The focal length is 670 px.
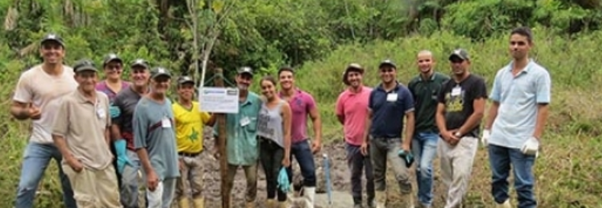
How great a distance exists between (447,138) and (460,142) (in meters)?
0.11

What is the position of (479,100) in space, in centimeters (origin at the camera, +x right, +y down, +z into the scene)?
(153, -3, 574)

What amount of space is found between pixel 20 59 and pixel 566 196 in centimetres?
1004

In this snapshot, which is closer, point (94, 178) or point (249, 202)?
point (94, 178)

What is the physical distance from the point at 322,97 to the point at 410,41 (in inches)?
120

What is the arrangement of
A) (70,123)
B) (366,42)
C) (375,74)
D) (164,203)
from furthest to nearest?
(366,42) → (375,74) → (164,203) → (70,123)

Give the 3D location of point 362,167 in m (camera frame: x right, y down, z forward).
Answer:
(0.60, 0.63, 6.63)

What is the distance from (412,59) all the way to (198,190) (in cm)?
881

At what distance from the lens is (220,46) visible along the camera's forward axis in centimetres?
1412

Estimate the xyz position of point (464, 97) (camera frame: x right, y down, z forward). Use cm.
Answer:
(141, -5, 581)

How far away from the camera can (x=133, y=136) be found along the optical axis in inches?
202

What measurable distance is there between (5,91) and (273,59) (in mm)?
7729

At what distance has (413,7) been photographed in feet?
62.9

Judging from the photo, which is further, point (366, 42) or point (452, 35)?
point (366, 42)

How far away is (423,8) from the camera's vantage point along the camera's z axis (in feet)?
62.7

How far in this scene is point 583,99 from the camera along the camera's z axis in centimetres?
930

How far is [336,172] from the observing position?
865 cm

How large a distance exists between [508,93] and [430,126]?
3.74 feet

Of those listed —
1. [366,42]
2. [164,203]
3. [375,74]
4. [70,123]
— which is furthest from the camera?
[366,42]

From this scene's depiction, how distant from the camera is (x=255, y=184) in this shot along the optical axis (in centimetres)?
611

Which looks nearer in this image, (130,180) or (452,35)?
(130,180)

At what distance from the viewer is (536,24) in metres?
15.0

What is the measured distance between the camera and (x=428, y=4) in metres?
18.7
